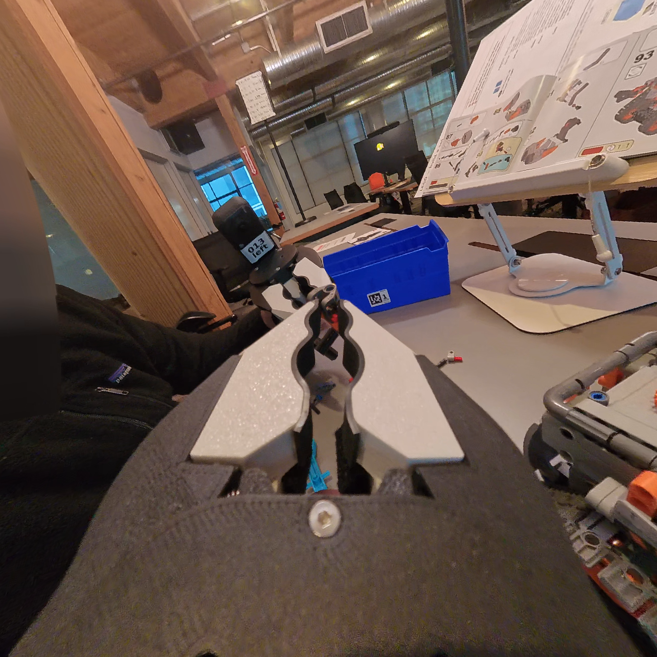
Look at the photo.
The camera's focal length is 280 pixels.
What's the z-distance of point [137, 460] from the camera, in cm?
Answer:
Estimated at 6.2 cm.
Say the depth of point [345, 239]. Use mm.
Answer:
I'd say 1549 mm.
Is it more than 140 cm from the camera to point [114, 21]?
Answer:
yes
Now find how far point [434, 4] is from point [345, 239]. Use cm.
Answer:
That's roughly 463.1 cm.
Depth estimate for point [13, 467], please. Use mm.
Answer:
Somewhere near 225 mm.
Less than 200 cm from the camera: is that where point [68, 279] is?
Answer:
no
